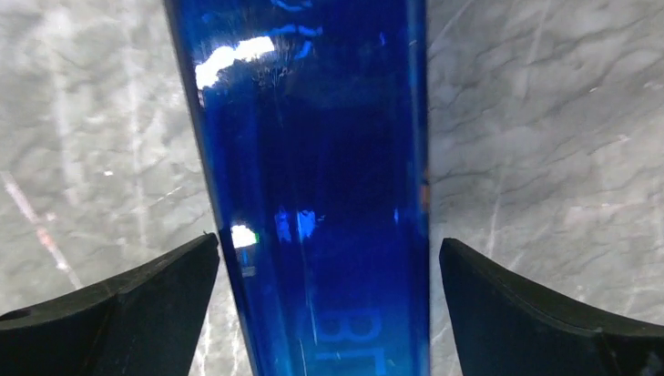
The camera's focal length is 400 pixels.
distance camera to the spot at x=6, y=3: 14 cm.
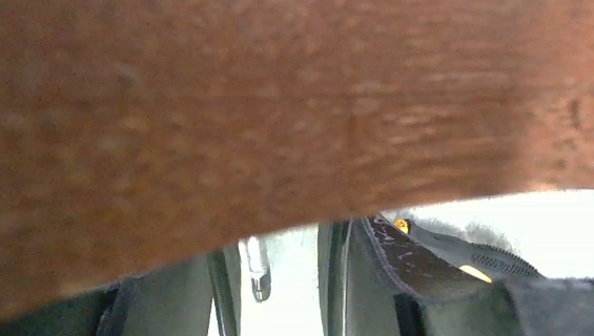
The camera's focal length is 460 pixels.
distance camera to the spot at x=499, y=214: 30 cm.
